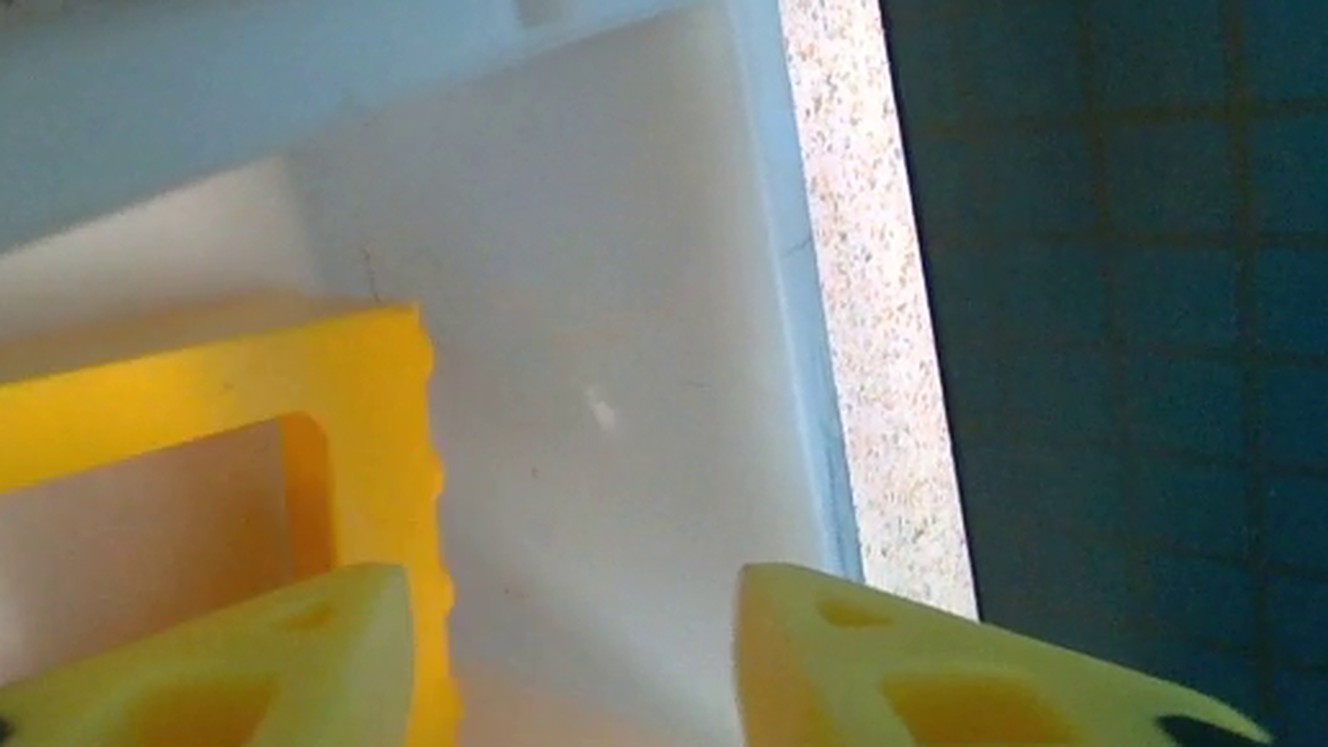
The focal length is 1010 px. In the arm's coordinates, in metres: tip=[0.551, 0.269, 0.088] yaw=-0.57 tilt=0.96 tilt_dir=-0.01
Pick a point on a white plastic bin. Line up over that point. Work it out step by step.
White plastic bin: at (630, 204)
Spot straight below the gripper: (336, 538)
Gap right in the image ≈ 0.016 m
Gap up in the image ≈ 0.038 m
Image right, in the arm's axes = (cos(yaw), sin(yaw)) = (cos(-0.57), sin(-0.57)) = (0.842, -0.540)
Image up, in the arm's axes = (-sin(yaw), cos(yaw)) = (0.540, 0.842)
Move = gap right · image right + gap up · image up = 0.016 · (0.842, -0.540) + 0.038 · (0.540, 0.842) = (0.034, 0.023) m
Target = tip + move = (0.551, 0.269) + (0.034, 0.023) = (0.585, 0.292) m
Distance to move = √(0.034² + 0.023²) = 0.041 m
Lined up before the move (within 0.02 m)? 0.041 ≥ 0.02, so no
